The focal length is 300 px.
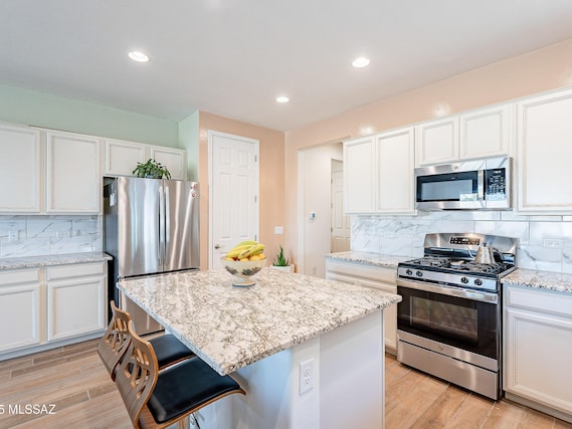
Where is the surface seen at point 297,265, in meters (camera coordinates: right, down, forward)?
(0.17, 0.79, 4.57)

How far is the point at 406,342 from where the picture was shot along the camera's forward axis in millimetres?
2561

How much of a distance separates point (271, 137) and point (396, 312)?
307 cm

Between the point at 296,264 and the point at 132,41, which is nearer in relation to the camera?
the point at 132,41

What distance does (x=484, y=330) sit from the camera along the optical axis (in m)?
2.11

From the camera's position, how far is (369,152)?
10.4ft

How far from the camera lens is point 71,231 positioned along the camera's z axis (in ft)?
11.3

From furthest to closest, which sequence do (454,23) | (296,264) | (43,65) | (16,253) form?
(296,264) → (16,253) → (43,65) → (454,23)

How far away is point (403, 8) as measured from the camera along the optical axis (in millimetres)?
1896

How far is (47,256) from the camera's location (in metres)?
3.22

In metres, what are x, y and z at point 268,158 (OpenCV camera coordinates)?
(-0.26, -0.85, 4.50)

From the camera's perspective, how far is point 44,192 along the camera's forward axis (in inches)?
120

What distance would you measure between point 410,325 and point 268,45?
2.57 m

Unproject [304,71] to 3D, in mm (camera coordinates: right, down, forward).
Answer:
(168, -1316, 2739)

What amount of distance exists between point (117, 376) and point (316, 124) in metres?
3.75

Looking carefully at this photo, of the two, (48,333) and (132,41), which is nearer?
(132,41)

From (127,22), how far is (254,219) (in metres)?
2.72

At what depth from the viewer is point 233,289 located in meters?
1.70

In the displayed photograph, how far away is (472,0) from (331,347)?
2179 millimetres

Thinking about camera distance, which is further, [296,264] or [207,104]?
[296,264]

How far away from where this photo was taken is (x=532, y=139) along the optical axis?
2148 millimetres

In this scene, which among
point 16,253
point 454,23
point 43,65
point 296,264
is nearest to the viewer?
point 454,23

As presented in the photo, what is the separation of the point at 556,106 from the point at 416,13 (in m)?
1.17
